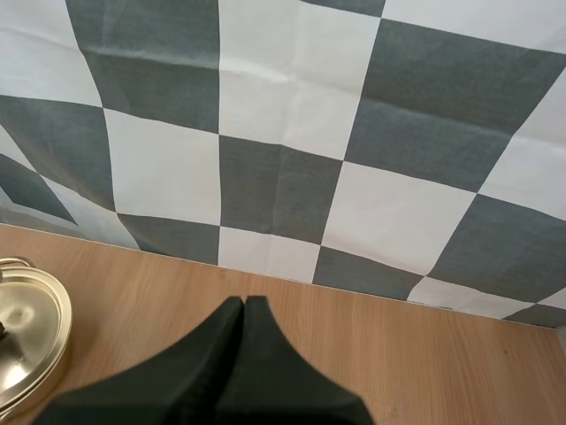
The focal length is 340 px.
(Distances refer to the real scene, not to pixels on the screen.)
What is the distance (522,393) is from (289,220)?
41.2 centimetres

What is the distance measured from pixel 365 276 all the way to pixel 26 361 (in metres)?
0.453

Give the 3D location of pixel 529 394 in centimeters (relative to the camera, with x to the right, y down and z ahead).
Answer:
(34.7, 25.3, 48.2)

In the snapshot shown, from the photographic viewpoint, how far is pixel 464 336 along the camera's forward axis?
52.9 centimetres

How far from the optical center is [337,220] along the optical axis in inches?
18.68

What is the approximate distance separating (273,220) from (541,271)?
0.356m

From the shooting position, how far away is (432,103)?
1.113 ft

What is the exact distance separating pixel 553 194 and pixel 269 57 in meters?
0.334

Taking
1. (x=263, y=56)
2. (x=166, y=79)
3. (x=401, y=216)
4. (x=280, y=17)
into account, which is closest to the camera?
(x=280, y=17)

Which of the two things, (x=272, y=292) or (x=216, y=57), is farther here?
(x=272, y=292)

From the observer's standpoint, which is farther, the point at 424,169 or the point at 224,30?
the point at 424,169

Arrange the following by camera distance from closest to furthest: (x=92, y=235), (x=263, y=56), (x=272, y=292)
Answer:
(x=263, y=56) < (x=272, y=292) < (x=92, y=235)

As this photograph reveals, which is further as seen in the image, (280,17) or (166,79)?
(166,79)

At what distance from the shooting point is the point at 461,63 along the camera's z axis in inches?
12.03

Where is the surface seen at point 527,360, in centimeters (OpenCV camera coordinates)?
(36.7, 21.9, 51.3)

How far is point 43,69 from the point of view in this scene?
1.327 ft

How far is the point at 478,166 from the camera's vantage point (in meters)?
0.369

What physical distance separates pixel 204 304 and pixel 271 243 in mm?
136

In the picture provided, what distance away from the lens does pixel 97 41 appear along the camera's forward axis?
0.371 meters

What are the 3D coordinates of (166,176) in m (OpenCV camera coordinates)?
(-0.166, -0.055, 0.481)

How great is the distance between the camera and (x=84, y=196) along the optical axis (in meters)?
0.530

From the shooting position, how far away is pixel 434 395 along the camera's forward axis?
0.470 meters

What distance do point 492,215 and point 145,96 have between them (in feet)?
1.428
